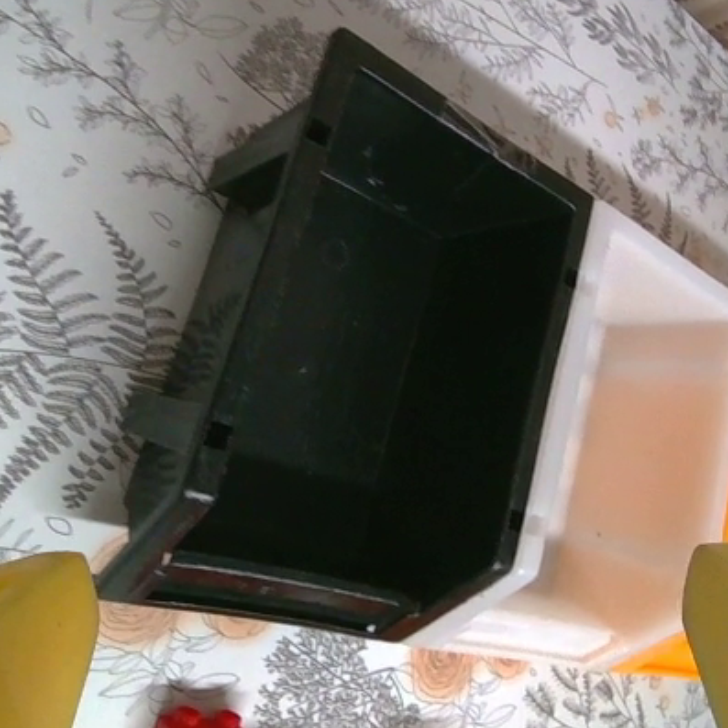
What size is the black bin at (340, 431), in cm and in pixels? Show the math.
True size ~ 18.6 cm
Opposite edges: (291, 621), (410, 75)
Size in the image = sqrt((410 - 291)**2 + (621 - 75)**2) = 559 px
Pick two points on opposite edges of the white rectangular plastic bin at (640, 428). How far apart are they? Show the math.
True size ~ 17.8 cm
Opposite edges: (536, 656), (699, 272)
Size in the image = sqrt((699 - 536)**2 + (656 - 272)**2) = 417 px
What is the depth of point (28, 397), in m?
0.23
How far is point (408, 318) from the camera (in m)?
0.31
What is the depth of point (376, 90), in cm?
22.1
